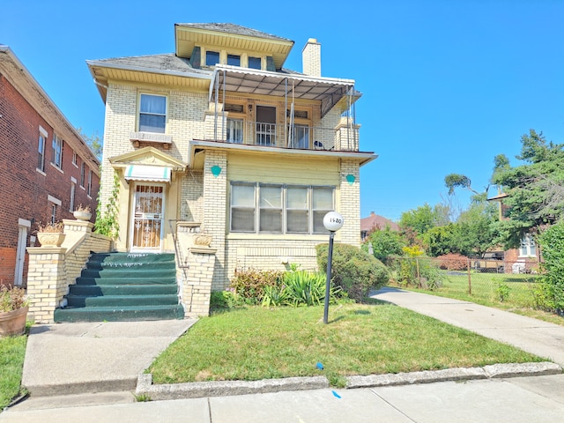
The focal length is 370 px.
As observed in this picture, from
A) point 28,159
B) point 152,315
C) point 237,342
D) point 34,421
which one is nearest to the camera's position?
point 34,421

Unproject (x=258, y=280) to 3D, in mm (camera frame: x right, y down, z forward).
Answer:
(-627, 1856, 9961)

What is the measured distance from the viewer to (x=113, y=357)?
5.19 meters

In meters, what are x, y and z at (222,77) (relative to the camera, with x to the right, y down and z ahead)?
(-2.00, -4.50, 12.51)

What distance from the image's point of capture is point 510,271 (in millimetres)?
25297

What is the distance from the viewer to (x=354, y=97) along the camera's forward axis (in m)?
14.1

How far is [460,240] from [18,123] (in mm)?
32709

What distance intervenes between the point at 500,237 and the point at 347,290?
14124 mm

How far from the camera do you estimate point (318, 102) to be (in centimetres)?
1437

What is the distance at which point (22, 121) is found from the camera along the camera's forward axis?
13.3 metres

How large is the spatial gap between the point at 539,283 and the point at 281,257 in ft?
22.2

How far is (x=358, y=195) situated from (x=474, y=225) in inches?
1038

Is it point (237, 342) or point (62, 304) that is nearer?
point (237, 342)

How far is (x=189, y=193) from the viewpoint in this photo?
12914 millimetres

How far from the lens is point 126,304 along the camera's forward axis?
818 centimetres

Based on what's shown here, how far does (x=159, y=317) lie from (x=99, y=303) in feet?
4.85

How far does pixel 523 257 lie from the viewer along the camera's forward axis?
29.2 metres

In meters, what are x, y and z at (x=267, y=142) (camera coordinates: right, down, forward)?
(-0.55, -2.63, 14.11)

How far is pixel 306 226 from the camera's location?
11.7m

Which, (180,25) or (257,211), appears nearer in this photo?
(257,211)

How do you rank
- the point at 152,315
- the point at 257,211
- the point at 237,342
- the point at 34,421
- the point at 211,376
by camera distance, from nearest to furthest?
the point at 34,421 < the point at 211,376 < the point at 237,342 < the point at 152,315 < the point at 257,211

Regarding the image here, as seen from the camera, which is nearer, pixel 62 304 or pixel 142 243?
pixel 62 304

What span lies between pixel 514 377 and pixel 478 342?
3.65 ft
